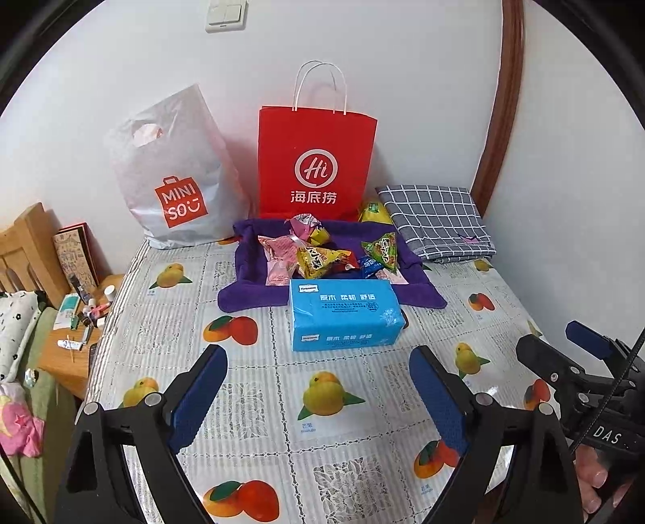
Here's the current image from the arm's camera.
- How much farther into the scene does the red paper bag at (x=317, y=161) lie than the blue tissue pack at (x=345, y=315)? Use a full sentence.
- The depth of the red paper bag at (x=317, y=161) minus the depth of the blue tissue pack at (x=345, y=315) comes out to 12.5 cm.
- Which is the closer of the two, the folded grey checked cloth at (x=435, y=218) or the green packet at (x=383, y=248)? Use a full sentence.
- Comparing the folded grey checked cloth at (x=435, y=218) and the green packet at (x=383, y=248), the smaller distance from the camera belongs to the green packet.
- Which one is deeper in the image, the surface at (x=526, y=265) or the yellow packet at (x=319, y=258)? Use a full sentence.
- As for the yellow packet at (x=319, y=258) and the surface at (x=526, y=265), the farther away is the surface at (x=526, y=265).
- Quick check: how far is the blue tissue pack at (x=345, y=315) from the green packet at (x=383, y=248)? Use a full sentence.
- As the crow flies, the blue tissue pack at (x=345, y=315) to the green packet at (x=383, y=248) is 18.6 cm.
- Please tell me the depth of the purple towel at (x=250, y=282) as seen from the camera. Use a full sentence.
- The camera is separated from the purple towel at (x=250, y=282) by 37.0 cm.
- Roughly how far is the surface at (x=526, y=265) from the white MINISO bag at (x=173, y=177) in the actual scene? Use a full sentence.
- distance from the surface at (x=526, y=265) to the white MINISO bag at (x=173, y=177) is roughly 91.6 cm
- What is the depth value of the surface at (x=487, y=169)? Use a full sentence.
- Measured from the camera, the surface at (x=487, y=169) is 60.8 cm away.
